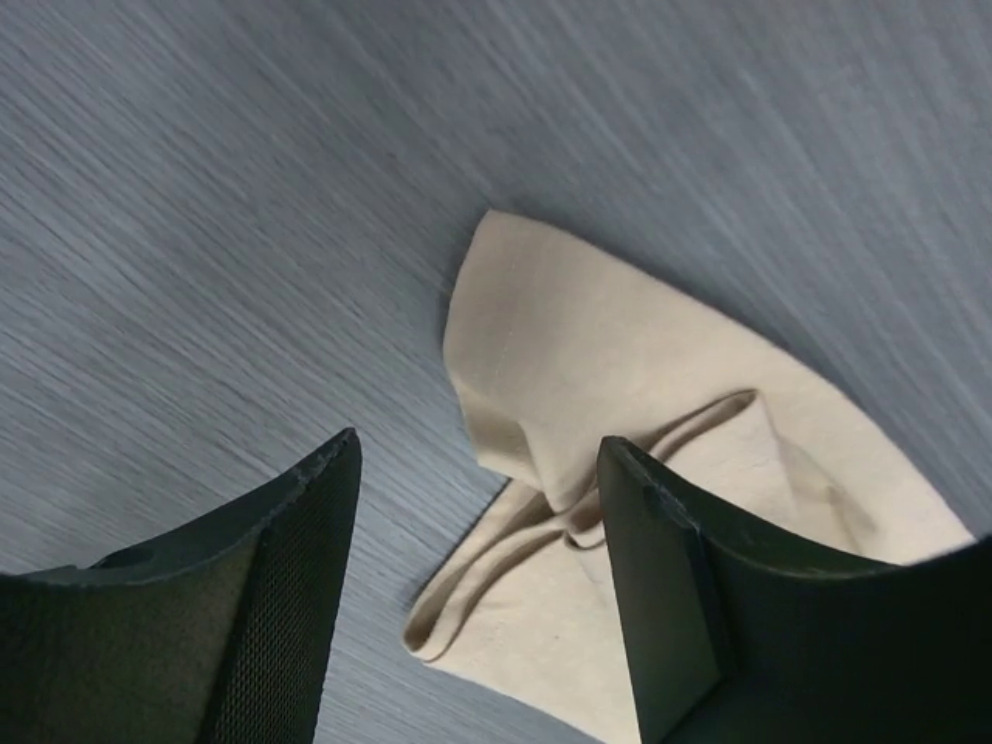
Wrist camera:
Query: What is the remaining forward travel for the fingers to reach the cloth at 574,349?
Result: 48mm.
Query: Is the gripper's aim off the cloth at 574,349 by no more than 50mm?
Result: Yes.
